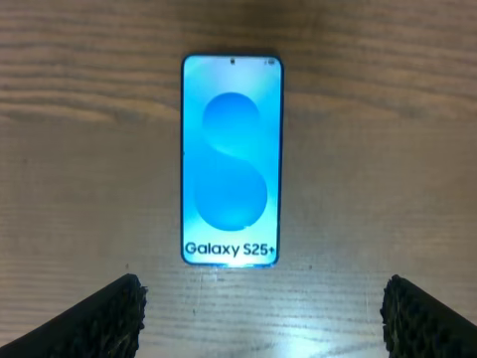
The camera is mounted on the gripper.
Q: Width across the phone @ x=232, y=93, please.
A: 7.4 cm.
